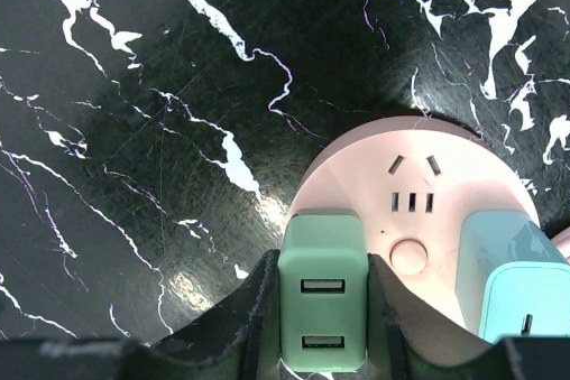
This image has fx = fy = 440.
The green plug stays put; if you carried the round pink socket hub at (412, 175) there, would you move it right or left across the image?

Left

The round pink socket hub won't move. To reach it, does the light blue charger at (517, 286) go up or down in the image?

Up

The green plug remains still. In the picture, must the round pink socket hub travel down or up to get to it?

Down

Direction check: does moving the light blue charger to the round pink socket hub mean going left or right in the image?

Left

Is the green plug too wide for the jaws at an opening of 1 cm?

Yes

